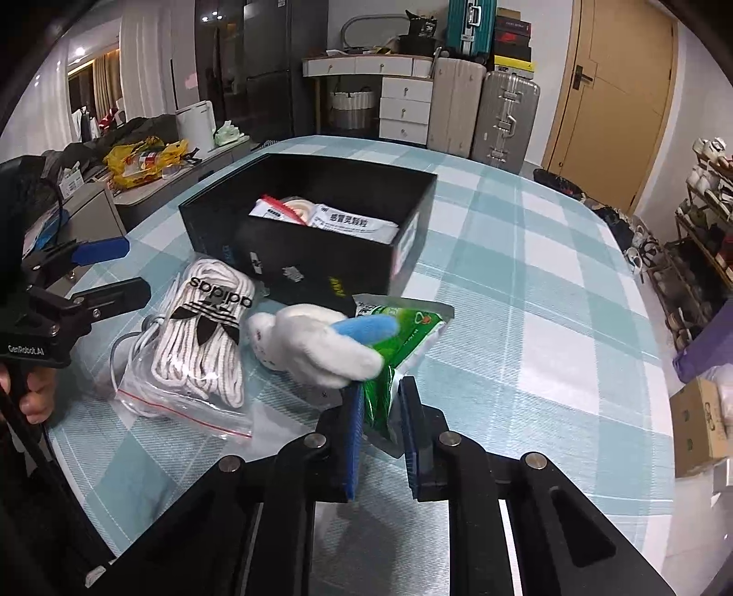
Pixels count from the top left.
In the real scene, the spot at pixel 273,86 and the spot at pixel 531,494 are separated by two hundred fifty-four centimetres, point to point.
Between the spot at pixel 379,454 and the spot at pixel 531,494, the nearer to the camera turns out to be the spot at pixel 531,494.
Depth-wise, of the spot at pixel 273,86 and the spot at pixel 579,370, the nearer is the spot at pixel 579,370.
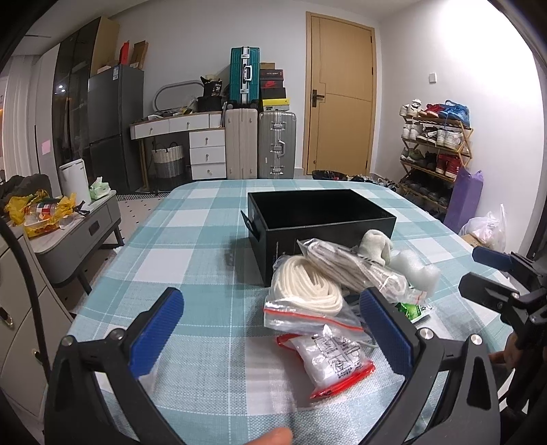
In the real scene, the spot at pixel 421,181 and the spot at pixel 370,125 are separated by one hundred nineteen centimetres, point to point.
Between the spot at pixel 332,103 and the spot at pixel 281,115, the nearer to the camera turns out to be the spot at pixel 281,115.
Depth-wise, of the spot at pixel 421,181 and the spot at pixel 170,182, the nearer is the spot at pixel 421,181.
